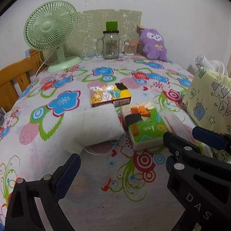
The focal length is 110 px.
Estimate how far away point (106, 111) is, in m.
0.165
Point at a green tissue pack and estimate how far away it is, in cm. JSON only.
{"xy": [144, 128], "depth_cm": 14.0}
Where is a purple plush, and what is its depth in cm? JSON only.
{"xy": [153, 44], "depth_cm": 41.6}
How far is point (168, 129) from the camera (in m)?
0.142
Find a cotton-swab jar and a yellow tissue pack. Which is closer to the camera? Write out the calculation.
Cotton-swab jar: pixel (130, 48), depth ≈ 45.4 cm
Yellow tissue pack: pixel (110, 95), depth ≈ 18.9 cm
Depths: 18.9 < 45.4
Closer: yellow tissue pack
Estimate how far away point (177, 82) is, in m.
0.297
